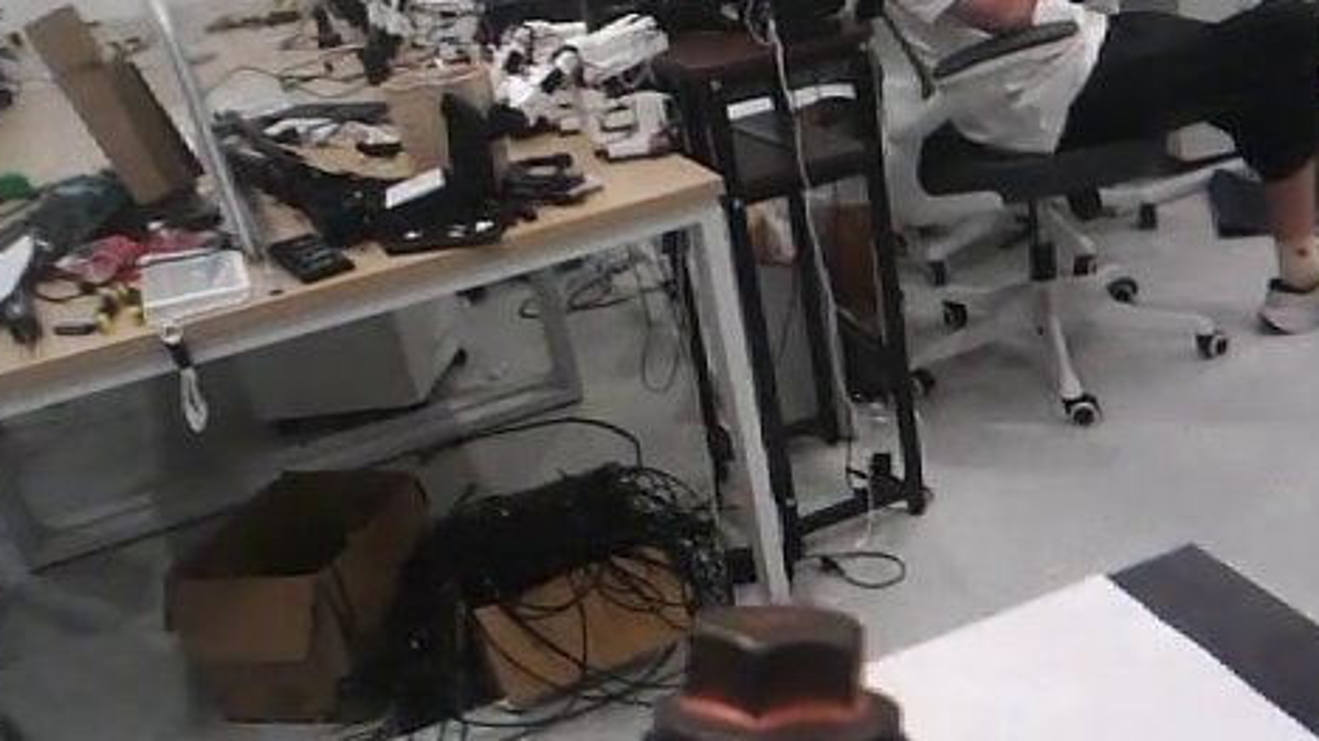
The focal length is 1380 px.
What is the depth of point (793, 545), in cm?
234.2
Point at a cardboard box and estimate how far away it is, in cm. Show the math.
Location: (283, 598)
Opposite edges: (232, 716), (329, 473)
Apparent size = √((329 − 232)² + (716 − 473)²) = 262 px
Physical size ≈ 41.7 cm
Depth = focal length × physical size ÷ apparent size = 1380 × 41.7 ÷ 262 = 219.6 cm
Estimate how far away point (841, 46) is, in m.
2.090
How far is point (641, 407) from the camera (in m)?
3.009
